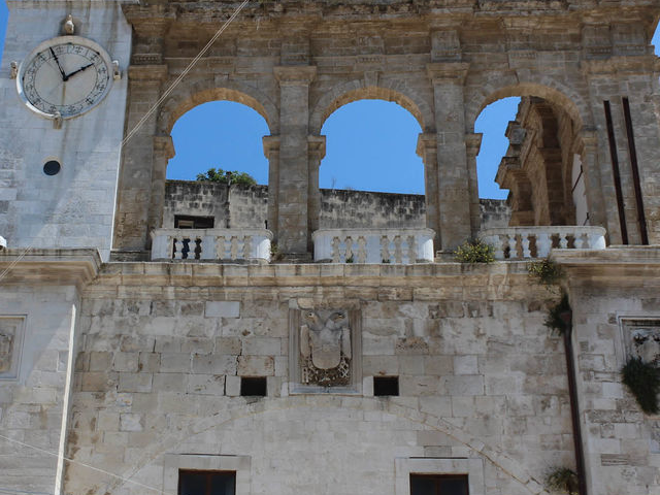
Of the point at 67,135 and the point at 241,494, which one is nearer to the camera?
the point at 241,494

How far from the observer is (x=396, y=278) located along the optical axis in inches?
693

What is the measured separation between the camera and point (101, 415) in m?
16.9

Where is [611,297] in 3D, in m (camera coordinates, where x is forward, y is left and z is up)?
(17.41, -4.10, -0.73)

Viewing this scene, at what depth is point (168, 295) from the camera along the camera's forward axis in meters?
17.7

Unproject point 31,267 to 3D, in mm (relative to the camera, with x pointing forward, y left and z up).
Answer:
(17172, 4379, -295)

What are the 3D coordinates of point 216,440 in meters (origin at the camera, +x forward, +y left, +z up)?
(16.82, 1.62, -2.75)

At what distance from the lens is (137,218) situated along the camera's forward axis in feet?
62.5

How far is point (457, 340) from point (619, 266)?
8.47ft

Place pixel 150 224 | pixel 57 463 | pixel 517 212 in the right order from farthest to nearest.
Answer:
pixel 517 212
pixel 150 224
pixel 57 463

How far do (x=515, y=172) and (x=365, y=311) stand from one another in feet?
27.6

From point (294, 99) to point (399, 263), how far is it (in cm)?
388

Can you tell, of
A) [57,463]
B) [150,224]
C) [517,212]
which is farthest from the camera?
[517,212]

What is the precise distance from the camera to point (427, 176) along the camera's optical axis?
19.5m

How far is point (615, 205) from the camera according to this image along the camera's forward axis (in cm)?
1907

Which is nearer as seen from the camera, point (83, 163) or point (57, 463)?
point (57, 463)

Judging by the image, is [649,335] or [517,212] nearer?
[649,335]

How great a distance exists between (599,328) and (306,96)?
629 cm

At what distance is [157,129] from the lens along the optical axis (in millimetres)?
19808

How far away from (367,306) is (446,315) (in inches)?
45.8

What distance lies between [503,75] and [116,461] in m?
9.11

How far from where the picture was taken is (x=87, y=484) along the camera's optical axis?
16507mm

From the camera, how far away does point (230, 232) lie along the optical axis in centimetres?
1821
